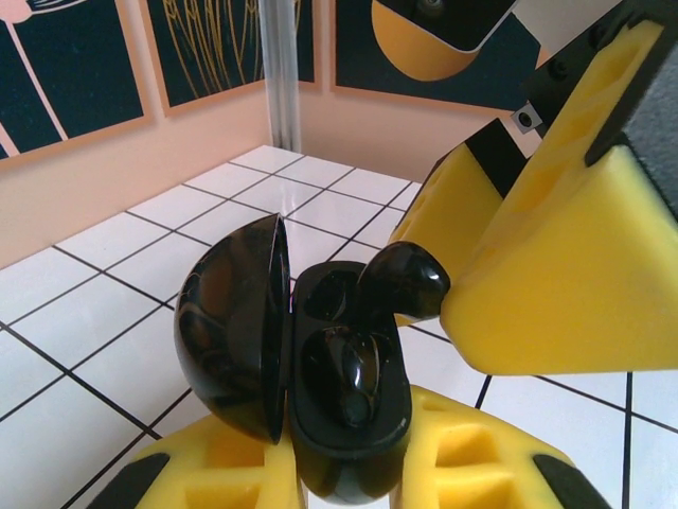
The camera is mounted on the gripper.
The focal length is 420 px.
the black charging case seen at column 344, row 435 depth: 2.4 inches.
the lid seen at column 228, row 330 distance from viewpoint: 2.4 inches.
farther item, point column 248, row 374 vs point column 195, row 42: Point column 195, row 42.
